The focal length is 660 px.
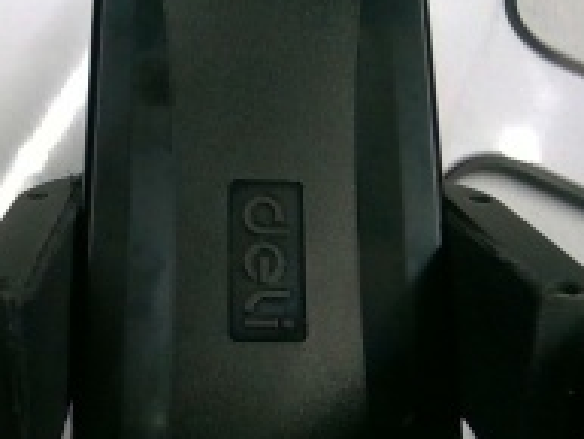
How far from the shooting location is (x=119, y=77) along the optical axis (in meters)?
0.08

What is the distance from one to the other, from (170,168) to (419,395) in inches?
1.54

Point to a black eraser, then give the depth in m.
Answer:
(255, 198), 0.080 m

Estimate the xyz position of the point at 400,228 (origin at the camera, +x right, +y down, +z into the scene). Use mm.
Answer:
(13, 1, 83)

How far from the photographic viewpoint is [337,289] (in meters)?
0.08

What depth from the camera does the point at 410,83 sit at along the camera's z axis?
8.6cm

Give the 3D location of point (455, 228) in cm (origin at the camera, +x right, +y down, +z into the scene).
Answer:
(1.9, 0.1, 8.3)

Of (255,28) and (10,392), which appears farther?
(255,28)

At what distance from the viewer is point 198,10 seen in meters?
0.08

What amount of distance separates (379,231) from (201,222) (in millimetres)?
22

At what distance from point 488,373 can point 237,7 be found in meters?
0.05

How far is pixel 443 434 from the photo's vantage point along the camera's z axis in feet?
0.26

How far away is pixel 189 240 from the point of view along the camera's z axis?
77 millimetres

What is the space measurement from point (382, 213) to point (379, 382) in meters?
0.02

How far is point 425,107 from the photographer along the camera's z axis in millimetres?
86

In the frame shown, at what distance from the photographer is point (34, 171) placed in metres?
0.16
